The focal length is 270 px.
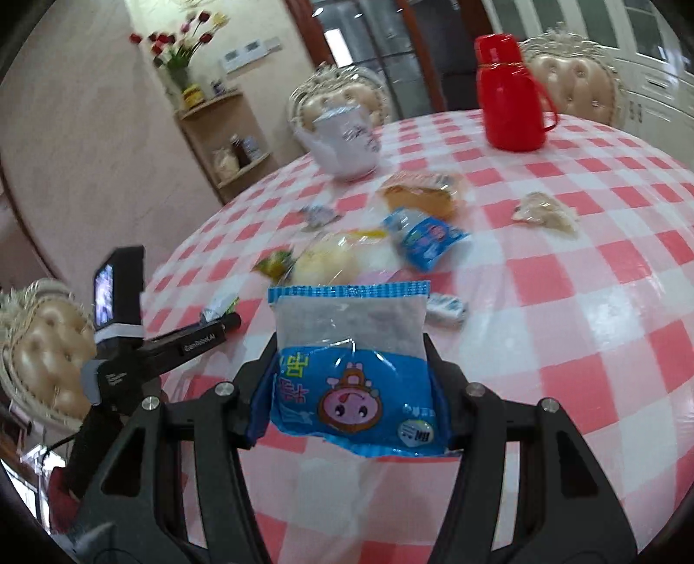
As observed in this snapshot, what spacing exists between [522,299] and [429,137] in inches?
22.89

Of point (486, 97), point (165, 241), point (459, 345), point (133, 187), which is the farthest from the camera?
point (165, 241)

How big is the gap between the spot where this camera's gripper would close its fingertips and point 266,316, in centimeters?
20.2

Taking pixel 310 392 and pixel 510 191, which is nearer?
pixel 310 392

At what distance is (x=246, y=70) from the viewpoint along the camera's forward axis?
3.616ft

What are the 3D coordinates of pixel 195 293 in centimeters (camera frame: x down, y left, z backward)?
(3.9, 28.0, -41.7)

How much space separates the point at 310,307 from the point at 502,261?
0.714 ft

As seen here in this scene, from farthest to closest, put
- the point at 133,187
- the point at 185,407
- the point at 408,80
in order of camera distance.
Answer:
the point at 408,80 > the point at 133,187 > the point at 185,407

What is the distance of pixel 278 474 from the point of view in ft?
0.51

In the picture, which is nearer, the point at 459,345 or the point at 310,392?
the point at 310,392

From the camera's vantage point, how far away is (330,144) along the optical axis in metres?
0.48

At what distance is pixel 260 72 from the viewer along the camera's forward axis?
114.7 cm

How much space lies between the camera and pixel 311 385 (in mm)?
87

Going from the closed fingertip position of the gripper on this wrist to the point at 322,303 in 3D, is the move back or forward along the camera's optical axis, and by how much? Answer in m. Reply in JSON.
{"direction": "back", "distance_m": 0.028}

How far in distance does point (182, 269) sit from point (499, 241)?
614mm

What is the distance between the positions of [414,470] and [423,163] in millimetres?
515

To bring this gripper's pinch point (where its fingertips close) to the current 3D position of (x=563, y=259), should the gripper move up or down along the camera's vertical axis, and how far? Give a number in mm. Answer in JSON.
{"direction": "up", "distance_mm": 49}

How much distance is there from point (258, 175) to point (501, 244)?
1.30 metres

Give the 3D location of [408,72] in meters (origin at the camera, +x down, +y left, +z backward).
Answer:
(-1.697, -0.488, -1.774)

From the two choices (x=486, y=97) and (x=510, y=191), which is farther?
(x=486, y=97)

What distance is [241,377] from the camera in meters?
0.08

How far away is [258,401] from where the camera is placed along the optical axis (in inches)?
2.95

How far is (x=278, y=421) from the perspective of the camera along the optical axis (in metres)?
0.09

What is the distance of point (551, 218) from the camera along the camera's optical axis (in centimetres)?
23.7

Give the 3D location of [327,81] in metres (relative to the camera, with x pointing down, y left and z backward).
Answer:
(-1.066, 0.138, -1.215)

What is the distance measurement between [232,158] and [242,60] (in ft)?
2.13

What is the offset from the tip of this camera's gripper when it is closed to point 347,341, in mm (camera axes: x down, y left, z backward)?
(-11, 3, 35)
